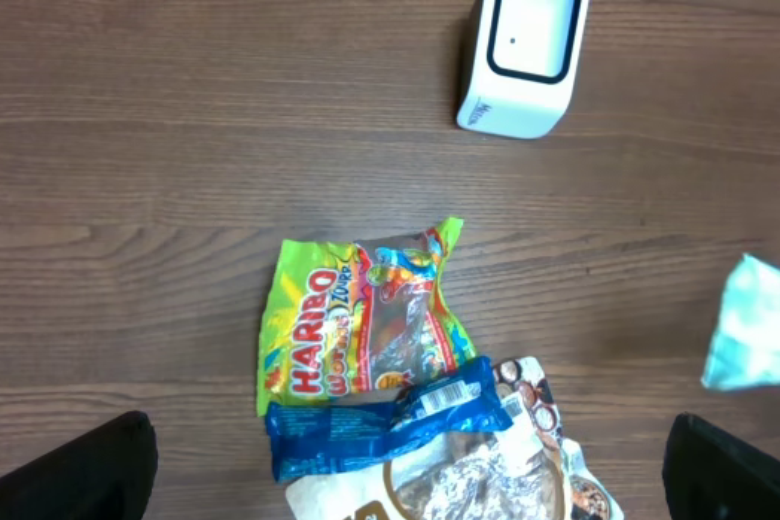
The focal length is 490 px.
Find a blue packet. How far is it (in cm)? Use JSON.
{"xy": [328, 438], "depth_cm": 35.9}
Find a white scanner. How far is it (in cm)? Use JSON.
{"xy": [526, 32], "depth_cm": 39.2}
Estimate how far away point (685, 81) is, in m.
0.504
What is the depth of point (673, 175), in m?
0.486
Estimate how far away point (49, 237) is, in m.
0.374
